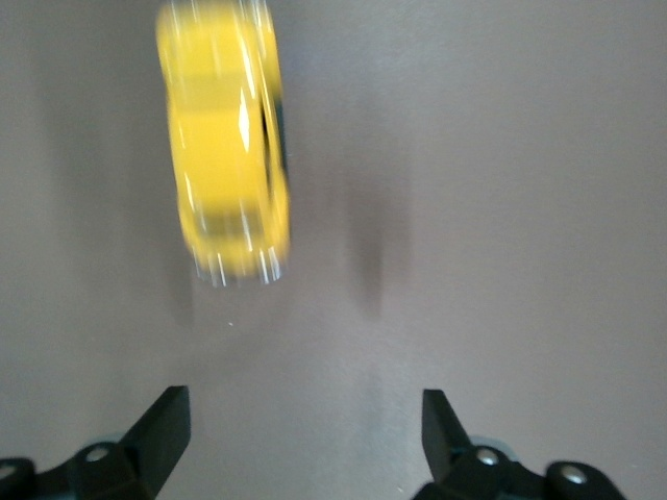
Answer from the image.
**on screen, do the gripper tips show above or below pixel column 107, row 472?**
Above.

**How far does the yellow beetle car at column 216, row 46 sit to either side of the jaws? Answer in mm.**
Left: 28 mm.

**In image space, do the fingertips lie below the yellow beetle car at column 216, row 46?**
Yes.

